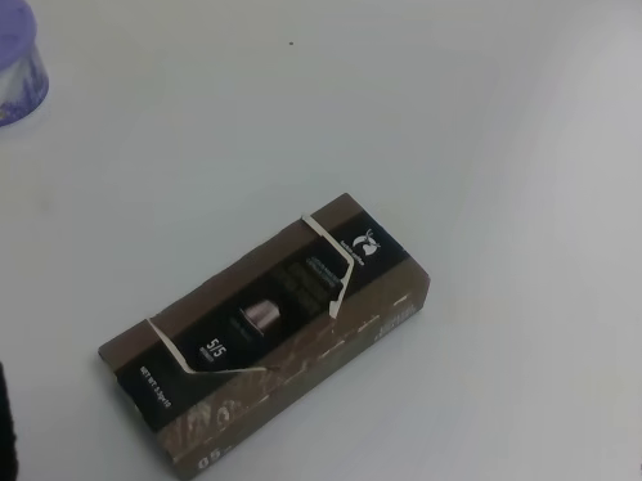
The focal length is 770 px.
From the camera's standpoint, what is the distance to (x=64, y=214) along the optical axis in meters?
0.42

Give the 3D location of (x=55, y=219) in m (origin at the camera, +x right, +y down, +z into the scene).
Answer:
(-0.144, -0.012, 0.422)

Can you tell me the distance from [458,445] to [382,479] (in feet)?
0.12

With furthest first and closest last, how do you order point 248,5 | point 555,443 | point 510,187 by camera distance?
point 248,5
point 510,187
point 555,443

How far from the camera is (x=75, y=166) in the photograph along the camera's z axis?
0.45 meters

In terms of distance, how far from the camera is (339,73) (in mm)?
499

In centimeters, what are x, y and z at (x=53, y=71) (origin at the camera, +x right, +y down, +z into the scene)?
(-17.0, -10.8, 49.4)

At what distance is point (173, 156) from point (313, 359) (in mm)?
175

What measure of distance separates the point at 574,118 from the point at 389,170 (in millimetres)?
124

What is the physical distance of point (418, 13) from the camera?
21.17 inches

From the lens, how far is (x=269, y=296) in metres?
0.34

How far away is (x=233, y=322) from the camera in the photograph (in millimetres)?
336

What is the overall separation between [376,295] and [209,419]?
0.09 m

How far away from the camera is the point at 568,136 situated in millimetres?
468

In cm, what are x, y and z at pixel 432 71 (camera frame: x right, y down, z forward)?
(7.3, -11.0, 50.2)

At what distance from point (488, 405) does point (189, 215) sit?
0.19m

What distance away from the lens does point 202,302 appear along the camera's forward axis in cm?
34.2

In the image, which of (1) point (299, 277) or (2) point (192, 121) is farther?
(2) point (192, 121)

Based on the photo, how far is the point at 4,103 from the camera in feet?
1.48

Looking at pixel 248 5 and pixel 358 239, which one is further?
pixel 248 5

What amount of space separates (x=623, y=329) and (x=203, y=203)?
22.8 centimetres

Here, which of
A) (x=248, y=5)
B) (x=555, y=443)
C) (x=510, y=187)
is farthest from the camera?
(x=248, y=5)
